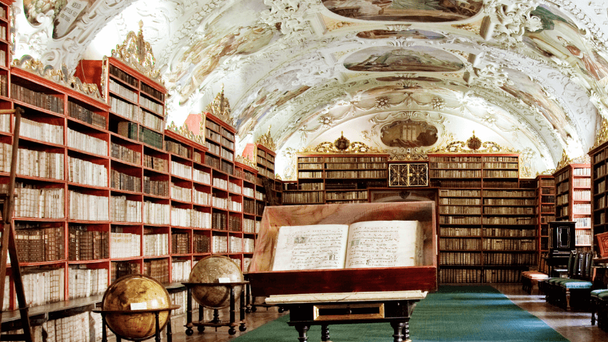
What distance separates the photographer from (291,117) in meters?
27.7

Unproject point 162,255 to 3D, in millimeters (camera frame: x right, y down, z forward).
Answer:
(-2634, 1581, 15390)

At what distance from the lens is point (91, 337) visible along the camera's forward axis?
11.7 meters

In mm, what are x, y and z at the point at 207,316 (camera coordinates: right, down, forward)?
(-1845, 2791, 15882)

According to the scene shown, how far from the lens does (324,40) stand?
19.8 metres

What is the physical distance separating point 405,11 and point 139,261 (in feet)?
26.4

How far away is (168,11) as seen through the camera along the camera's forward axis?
14.7 metres

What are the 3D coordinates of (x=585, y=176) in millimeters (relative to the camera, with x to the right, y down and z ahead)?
(8060, 138, 23926)

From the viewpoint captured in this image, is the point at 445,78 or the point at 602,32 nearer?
the point at 602,32

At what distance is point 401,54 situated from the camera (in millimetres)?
22208

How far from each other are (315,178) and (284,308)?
24.3m

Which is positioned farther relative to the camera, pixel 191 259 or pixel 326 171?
pixel 326 171

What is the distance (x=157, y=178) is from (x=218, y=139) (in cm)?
475

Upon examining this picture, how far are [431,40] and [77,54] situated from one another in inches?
423

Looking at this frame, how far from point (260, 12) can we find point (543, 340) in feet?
28.2

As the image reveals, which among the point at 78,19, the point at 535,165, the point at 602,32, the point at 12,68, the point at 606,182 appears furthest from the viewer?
the point at 535,165

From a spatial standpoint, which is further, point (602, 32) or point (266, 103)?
point (266, 103)

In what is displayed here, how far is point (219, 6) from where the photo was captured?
1493 cm

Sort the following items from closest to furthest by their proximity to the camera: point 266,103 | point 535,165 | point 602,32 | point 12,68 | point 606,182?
point 12,68, point 602,32, point 606,182, point 266,103, point 535,165

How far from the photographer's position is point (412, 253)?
18.3 ft

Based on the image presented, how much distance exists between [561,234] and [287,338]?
465 inches

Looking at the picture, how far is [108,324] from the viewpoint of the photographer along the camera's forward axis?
9.15m

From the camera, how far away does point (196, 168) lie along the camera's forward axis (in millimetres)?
18717
